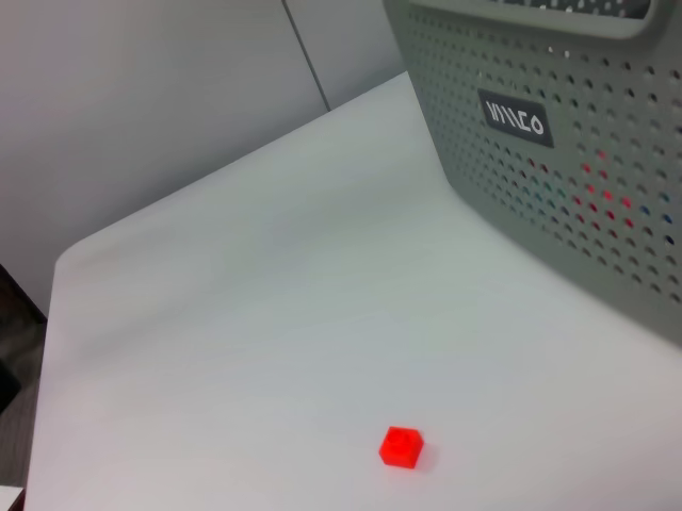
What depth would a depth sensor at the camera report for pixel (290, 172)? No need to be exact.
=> around 0.61 m
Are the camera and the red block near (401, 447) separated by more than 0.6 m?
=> no
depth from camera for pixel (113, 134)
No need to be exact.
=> around 0.65 m
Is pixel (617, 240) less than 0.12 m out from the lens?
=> no
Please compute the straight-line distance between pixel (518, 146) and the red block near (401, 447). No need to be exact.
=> around 0.15 m
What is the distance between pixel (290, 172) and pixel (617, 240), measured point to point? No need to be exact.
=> around 0.37 m
